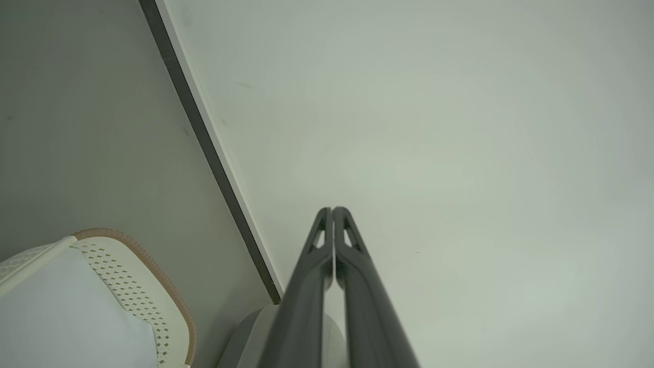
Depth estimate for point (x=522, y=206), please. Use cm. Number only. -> 71
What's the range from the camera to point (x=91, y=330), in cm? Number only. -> 37
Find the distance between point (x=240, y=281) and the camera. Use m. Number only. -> 0.84
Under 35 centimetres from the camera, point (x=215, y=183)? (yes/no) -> no
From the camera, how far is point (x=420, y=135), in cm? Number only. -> 65
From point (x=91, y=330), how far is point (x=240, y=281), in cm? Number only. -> 49
